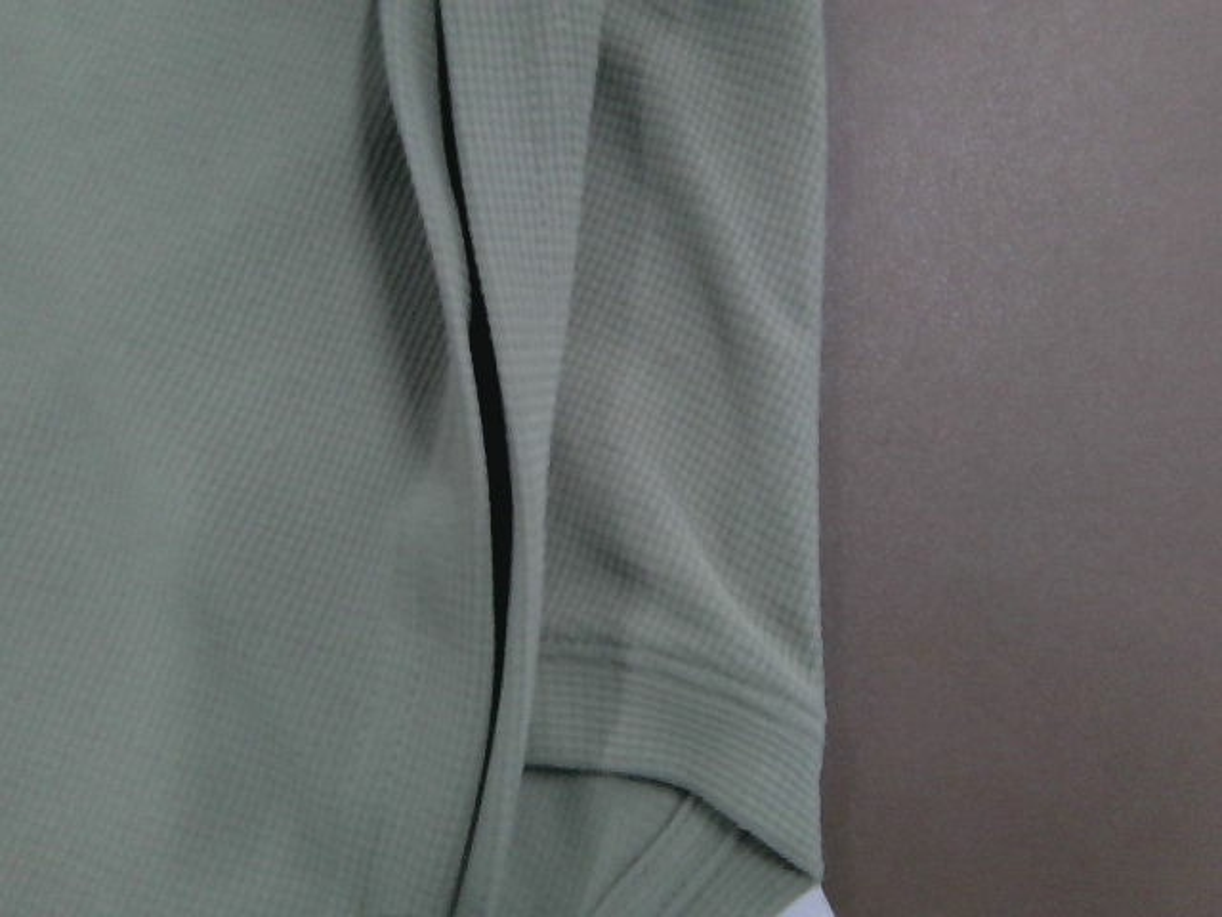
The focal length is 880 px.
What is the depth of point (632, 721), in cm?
16.8
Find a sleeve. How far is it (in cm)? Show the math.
Location: (676, 717)
Edges: (553, 457), (816, 460)
Apparent span = √((816 − 553)² + (460 − 457)²) = 263 px
Actual span ≈ 5.2 cm
Depth = focal length × actual span / apparent span = 880 × 5.2 / 263 = 17.4 cm
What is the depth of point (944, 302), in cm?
18.0
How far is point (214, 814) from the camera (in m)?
0.166
